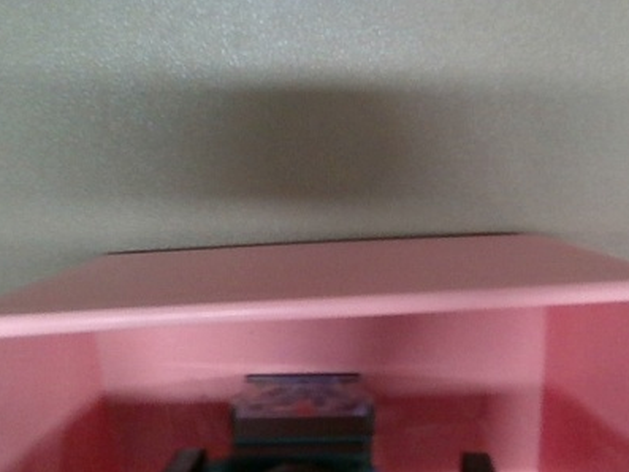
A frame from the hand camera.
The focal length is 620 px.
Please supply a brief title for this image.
Pink open compartment against a grey wall
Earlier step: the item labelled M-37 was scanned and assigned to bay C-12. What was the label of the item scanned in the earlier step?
M-37
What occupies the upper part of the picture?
It is a plain greyish wall with a slightly textured surface.
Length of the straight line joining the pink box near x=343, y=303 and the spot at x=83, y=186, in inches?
about 3.8 inches
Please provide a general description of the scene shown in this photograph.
A pink, open-fronted box or shelf unit stands against a plain greyish wall, with its top surface visible. A dark object with a patterned upper part is seen inside it, near the bottom of the image. The picture is somewhat blurry, and a soft shadow falls on the wall.
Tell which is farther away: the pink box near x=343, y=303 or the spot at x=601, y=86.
the spot at x=601, y=86
